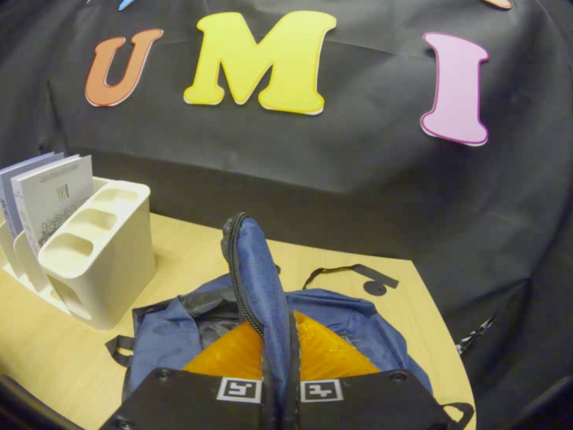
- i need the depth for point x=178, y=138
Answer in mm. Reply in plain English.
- From where the picture was taken, point x=178, y=138 is about 606 mm away.
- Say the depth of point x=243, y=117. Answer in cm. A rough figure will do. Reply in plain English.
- Point x=243, y=117 lies at roughly 57 cm from the camera.
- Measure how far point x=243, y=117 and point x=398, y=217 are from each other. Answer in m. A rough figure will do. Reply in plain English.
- Point x=243, y=117 and point x=398, y=217 are 0.48 m apart.
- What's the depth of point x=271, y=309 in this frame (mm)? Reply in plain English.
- Point x=271, y=309 sits 119 mm from the camera.
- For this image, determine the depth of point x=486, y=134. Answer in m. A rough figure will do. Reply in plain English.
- In this image, the depth of point x=486, y=134 is roughly 0.43 m.
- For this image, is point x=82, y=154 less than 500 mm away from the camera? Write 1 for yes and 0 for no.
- 0
